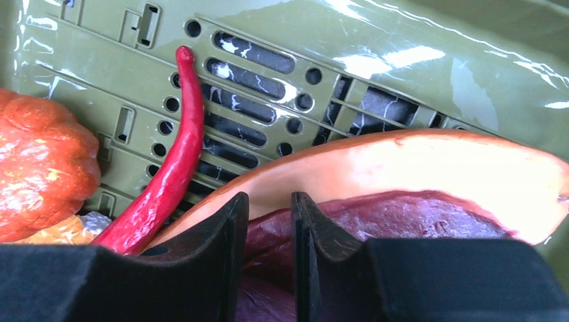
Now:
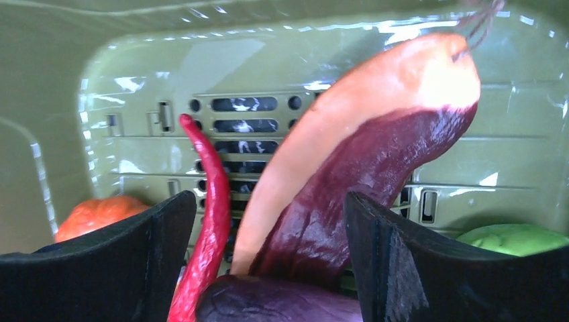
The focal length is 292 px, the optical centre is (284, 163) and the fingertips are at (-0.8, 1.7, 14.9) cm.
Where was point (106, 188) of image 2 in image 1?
[28, 83]
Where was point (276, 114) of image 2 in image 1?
[287, 80]
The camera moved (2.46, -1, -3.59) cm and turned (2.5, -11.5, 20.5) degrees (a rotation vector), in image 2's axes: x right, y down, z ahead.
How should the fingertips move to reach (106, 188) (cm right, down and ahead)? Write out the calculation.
Match in image 1: (28, 83)
Lens distortion: small
Corrected for the turn = (28, 83) rotated by (-2.5, 11.5, -20.5) degrees = (110, 178)
Disparity in y = 178 - 188 = -10 px
Pixels from centre = 178 - 163 = 15 px
Depth = (focal length · move down - pixels from centre · move ahead) / disparity = (292 · (-1) - 15 · (-3.59)) / (-10) = (-292 - (-53.85)) / (-10) = -238.15 / (-10) = 23.8 cm
Right of the camera ≈ -14.7 cm
Down from the camera ≈ 2.0 cm
From the fingertips = (right, down, depth) - fingertips = (-14.7, 2.0, 23.8) - (-0.8, 1.7, 14.9) = (-13.9, 0.3, 8.9) cm
Is that point where the fingertips would close? no
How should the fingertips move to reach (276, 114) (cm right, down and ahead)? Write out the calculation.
Match in image 1: (287, 80)
Lens distortion: small
Corrected for the turn = (287, 80) rotated by (-2.5, 11.5, -20.5) degrees = (317, 86)
Disparity in x = 317 - 276 = 41 px
Pixels from centre = 317 - 284 = 33 px
Depth = (focal length · move right - pixels from centre · move ahead) / disparity = (292 · 2.46 - 33 · (-3.59)) / 41 = (718.32 - (-118.47)) / 41 = 836.79 / 41 = 20.4 cm
Right of the camera = (x - centre x) · depth / focal length = (276 - 284) · 20.4 / 292 = -0.6 cm
Down from the camera = (y - centre y) · depth / focal length = (114 - 163) · 20.4 / 292 = -3.4 cm
From the fingertips = (right, down, depth) - fingertips = (-0.6, -3.4, 20.4) - (-0.8, 1.7, 14.9) = (0.2, -5.1, 5.5) cm
Is that point where the fingertips would close? no
